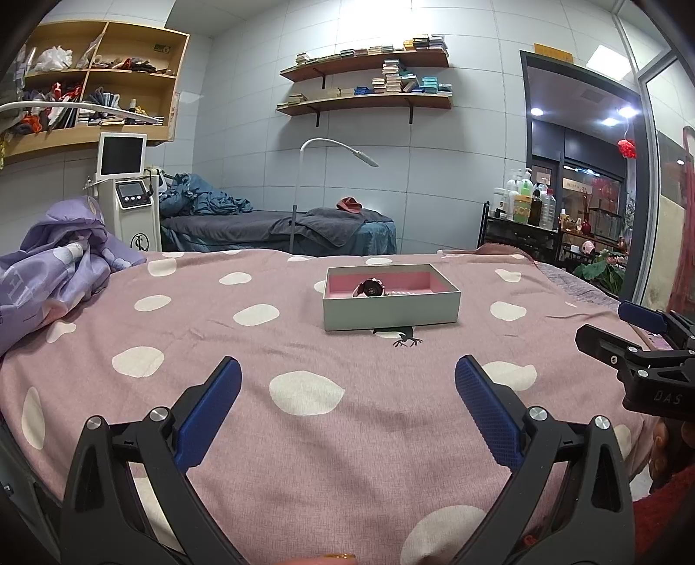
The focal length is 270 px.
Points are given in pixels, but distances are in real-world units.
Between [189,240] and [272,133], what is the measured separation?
1.115 meters

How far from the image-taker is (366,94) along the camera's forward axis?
1351mm

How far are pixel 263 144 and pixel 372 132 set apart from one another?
968 mm

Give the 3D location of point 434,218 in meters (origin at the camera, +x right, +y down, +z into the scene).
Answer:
(0.540, -0.383, 1.561)

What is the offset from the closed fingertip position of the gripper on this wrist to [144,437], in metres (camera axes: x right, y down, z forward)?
(-0.056, 0.009, -0.082)

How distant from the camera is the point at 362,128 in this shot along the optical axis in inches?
62.79

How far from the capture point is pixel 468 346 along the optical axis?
31.0 cm

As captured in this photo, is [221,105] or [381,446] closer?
[381,446]

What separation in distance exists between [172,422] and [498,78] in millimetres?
1927

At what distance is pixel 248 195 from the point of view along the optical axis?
216.4 centimetres

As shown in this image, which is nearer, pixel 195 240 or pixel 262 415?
pixel 262 415

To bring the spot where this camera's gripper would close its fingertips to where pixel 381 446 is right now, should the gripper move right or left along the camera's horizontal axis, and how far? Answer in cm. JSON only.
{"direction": "right", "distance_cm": 2.7}

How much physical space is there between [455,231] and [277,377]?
60.08 inches

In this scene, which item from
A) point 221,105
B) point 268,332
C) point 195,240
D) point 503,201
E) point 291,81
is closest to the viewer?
point 268,332

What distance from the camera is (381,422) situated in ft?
0.649

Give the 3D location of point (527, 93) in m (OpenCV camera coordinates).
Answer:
(1.106, -1.145, 1.042)

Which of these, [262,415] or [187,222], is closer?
[262,415]

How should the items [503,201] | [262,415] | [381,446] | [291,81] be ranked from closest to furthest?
[381,446] → [262,415] → [503,201] → [291,81]

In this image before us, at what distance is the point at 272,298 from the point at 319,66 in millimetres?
1820

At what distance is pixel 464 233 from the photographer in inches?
59.05

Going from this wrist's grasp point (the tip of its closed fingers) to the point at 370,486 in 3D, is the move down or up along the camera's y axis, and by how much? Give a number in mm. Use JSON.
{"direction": "down", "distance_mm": 106}

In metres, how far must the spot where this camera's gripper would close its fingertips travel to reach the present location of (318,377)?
0.145

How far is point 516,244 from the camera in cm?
94.7

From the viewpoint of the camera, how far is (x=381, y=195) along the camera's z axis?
5.482ft

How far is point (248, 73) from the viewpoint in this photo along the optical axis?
1.842m

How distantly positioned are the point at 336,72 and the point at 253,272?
1772mm

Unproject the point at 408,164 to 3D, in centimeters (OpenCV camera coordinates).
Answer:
(39.0, -73.2, 153.4)
